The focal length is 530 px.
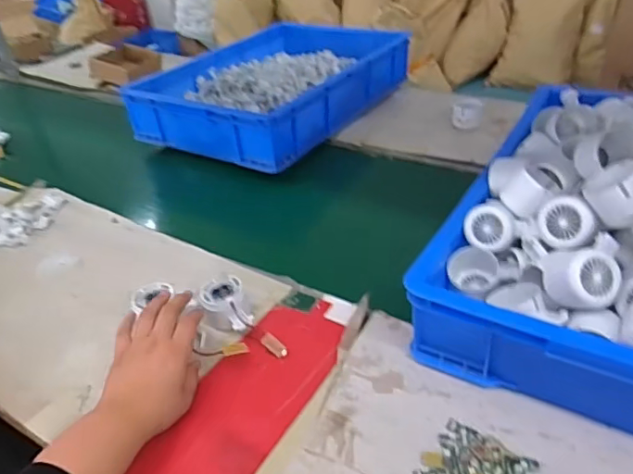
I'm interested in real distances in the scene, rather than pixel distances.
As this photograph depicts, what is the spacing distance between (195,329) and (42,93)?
1.65 metres

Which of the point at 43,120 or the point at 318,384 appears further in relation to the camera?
the point at 43,120

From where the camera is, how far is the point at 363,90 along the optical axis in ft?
4.06

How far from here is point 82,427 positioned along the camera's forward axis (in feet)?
1.65

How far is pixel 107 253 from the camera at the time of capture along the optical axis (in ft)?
2.88

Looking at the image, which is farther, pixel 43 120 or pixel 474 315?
pixel 43 120

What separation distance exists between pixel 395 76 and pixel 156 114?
0.62 m

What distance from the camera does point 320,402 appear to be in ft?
1.98

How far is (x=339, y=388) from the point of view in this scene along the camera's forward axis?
61.8 centimetres

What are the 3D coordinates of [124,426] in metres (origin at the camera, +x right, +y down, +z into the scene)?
(-0.184, 0.181, 0.511)

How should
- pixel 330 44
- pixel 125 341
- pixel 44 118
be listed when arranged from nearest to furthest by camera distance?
1. pixel 125 341
2. pixel 330 44
3. pixel 44 118

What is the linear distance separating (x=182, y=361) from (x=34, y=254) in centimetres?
46.6

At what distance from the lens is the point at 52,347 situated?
710mm

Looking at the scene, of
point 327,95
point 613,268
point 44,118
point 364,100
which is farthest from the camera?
point 44,118

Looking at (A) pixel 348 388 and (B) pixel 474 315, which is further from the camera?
(A) pixel 348 388

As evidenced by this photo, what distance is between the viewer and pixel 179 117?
1098 millimetres

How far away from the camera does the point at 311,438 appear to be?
1.864 feet

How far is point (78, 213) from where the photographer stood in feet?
3.25

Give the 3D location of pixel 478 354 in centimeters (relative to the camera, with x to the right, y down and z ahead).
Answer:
(17.6, 12.8, 58.1)

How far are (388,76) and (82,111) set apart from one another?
1140mm

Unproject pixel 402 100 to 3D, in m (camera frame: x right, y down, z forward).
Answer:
(0.219, -0.347, 1.355)

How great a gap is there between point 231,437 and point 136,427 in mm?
109

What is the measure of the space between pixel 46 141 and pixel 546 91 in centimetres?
170.7
